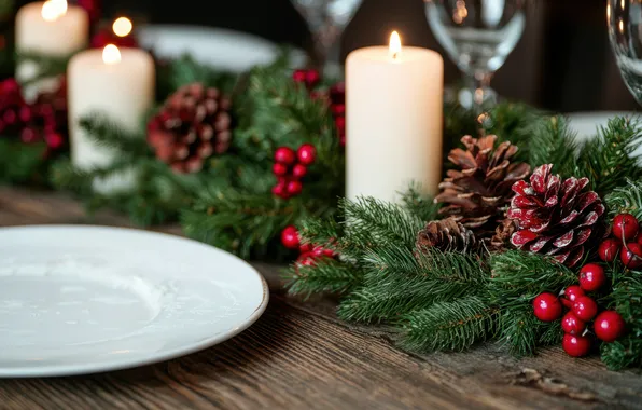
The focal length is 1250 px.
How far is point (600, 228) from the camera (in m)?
0.78
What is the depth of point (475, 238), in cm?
82.8
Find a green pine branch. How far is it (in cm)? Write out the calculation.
Position in the image: (448, 325)
Edges: (401, 335), (496, 314)
Size in pixels = √((496 − 401)² + (335 − 314)²) = 97 px
Real size ≈ 6.1 cm
Depth = focal length × real size / size in pixels = 1250 × 6.1 / 97 = 78.6 cm
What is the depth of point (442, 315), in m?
0.79
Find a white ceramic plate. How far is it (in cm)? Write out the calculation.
Position in the image: (212, 46)
Edges: (137, 36), (303, 59)
Size in pixels = √((303 − 137)² + (59 − 36)²) = 168 px
Real size ≈ 23.6 cm
Depth = focal length × real size / size in pixels = 1250 × 23.6 / 168 = 175.6 cm
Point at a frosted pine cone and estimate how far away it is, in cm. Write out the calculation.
Position in the image: (556, 216)
Edges: (513, 187), (596, 242)
Size in pixels = √((596 − 513)² + (242 − 187)²) = 100 px
Real size ≈ 6.2 cm
Depth = focal length × real size / size in pixels = 1250 × 6.2 / 100 = 77.5 cm
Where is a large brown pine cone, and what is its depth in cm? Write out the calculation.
Position in the image: (480, 183)
Edges: (466, 227), (496, 136)
Size in pixels = √((496 − 466)² + (227 − 136)²) = 96 px
Real size ≈ 6.4 cm
Depth = focal length × real size / size in pixels = 1250 × 6.4 / 96 = 83.3 cm
